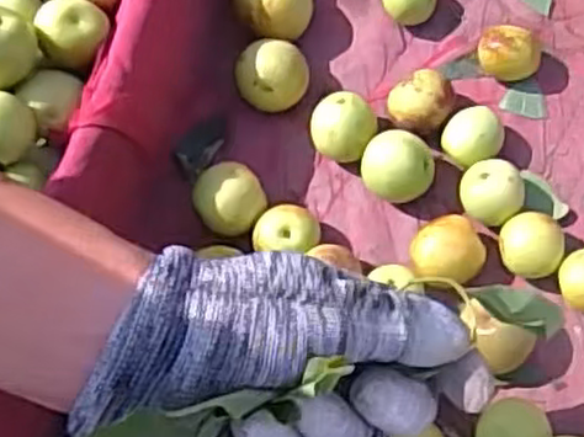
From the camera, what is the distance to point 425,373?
1.013 feet

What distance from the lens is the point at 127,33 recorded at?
0.425 metres

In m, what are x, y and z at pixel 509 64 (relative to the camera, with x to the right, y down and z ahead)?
(0.115, -0.082, 0.443)

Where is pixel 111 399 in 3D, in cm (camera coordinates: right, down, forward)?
(-5.1, 5.3, 27.4)

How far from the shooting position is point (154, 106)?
44.3cm

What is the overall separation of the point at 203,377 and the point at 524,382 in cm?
19.8

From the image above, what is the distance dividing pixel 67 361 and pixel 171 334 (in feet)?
0.109

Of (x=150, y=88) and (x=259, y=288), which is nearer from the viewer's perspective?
(x=259, y=288)

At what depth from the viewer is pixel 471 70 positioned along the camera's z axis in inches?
18.61

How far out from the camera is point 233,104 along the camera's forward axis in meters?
0.480

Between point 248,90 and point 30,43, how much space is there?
110 millimetres

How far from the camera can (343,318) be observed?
0.279 m

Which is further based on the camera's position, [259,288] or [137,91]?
[137,91]

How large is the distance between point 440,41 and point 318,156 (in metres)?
0.098

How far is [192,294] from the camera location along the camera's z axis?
0.907 ft

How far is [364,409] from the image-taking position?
293 mm

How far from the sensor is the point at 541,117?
0.455 metres

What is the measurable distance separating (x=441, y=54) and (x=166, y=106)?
15.2cm

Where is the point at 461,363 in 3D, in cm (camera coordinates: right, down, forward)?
(6.1, 5.3, 31.1)

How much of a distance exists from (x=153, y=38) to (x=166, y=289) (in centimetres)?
20.0
